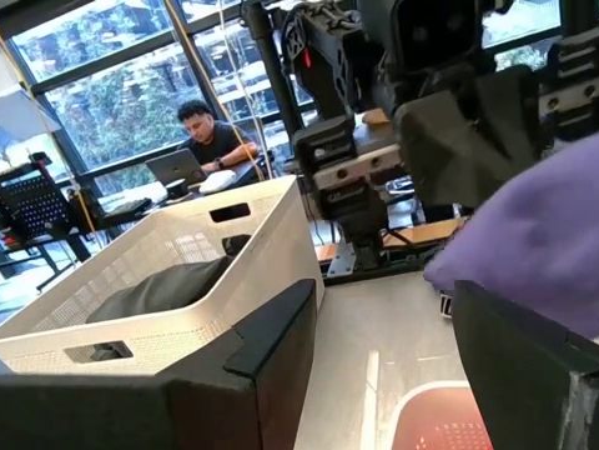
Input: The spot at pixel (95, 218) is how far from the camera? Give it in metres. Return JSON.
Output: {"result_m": 2.36}
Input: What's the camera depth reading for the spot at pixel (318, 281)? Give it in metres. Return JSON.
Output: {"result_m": 0.72}
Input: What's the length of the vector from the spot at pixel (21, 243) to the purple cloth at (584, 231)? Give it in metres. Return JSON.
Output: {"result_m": 2.95}
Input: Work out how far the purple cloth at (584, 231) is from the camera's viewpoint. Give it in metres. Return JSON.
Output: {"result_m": 0.10}
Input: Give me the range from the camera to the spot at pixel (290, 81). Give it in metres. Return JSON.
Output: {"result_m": 1.05}
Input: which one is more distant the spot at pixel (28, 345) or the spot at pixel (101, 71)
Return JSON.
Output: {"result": "spot at pixel (101, 71)"}
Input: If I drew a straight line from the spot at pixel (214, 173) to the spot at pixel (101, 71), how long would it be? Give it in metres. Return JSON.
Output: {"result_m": 1.92}
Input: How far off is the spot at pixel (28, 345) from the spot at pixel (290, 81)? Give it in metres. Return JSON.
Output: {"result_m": 0.82}
